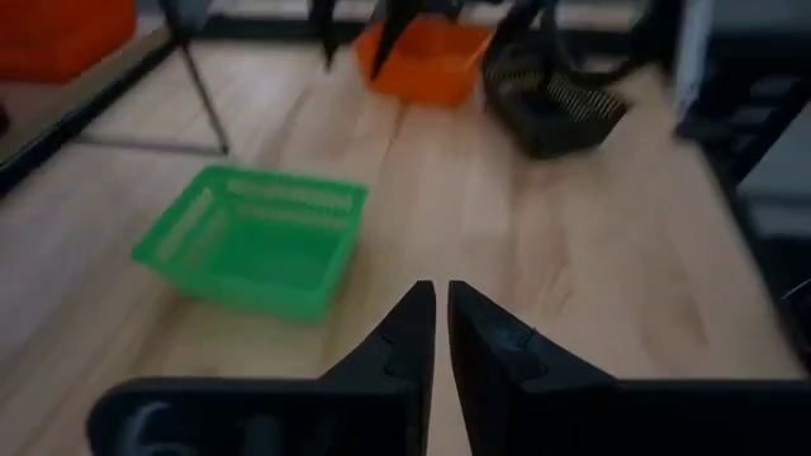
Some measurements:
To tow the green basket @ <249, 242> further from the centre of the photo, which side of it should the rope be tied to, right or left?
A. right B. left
B
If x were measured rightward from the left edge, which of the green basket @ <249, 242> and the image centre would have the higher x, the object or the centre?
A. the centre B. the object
A
